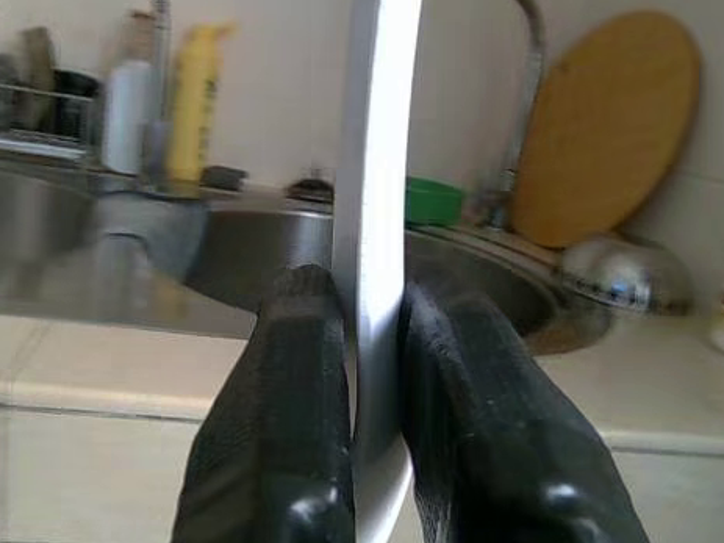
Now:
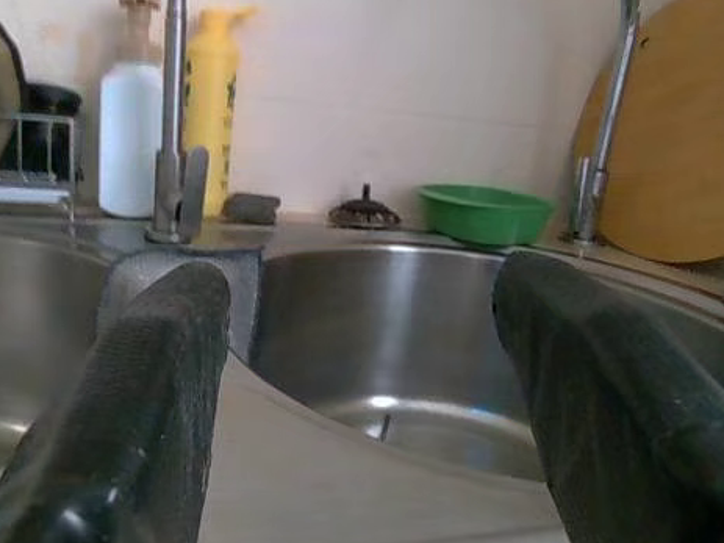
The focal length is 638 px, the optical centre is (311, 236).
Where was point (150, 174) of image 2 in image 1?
[139, 142]
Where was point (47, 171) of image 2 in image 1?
[71, 135]
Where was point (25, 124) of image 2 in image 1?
[58, 100]
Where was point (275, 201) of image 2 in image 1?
[242, 173]
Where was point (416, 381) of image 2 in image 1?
hidden
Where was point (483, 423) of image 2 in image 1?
hidden
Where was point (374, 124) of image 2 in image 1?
[331, 120]
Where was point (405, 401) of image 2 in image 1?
hidden
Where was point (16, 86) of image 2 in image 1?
[49, 72]
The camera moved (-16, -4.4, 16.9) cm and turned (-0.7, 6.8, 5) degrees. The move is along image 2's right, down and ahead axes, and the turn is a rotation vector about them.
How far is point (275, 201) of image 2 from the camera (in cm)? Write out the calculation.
Match in image 1: (242, 173)
Lens distortion: small
Corrected for the turn = (242, 173) rotated by (0.7, -6.8, -5) degrees = (158, 173)
Disparity in x = 158 - 275 = -117 px
Pixels from centre = 158 - 311 = -153 px
Depth = (focal length * move right - pixels from centre * move ahead) / disparity = (638 * (-16) - (-153) * 16.9) / (-117) = (-10208 - (-2585.7)) / (-117) = -7622.3 / (-117) = 65.1 cm
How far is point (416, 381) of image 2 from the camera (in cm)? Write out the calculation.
Match in image 1: hidden, so can't triangulate
Estimated depth ~ 62.8 cm
